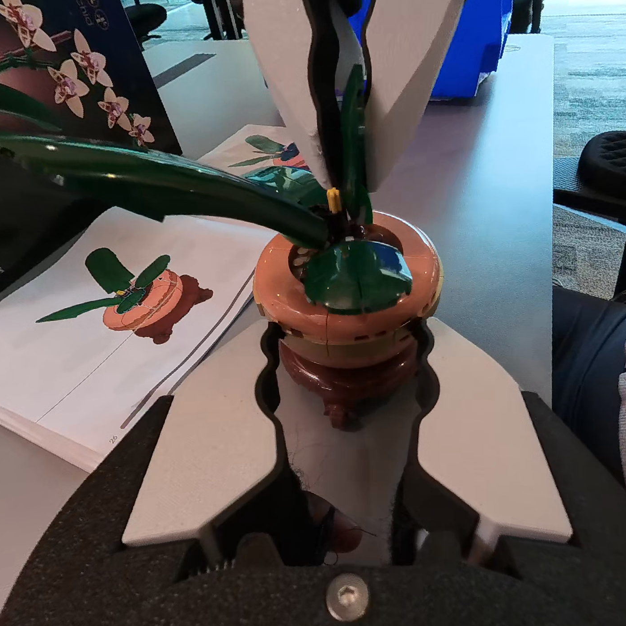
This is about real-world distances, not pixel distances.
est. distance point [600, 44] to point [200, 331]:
375.8 cm
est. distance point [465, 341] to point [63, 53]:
37.2 cm
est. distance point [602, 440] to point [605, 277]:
123.3 cm
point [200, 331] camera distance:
23.8 cm
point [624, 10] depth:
308.1 cm
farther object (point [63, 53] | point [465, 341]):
Point [63, 53]
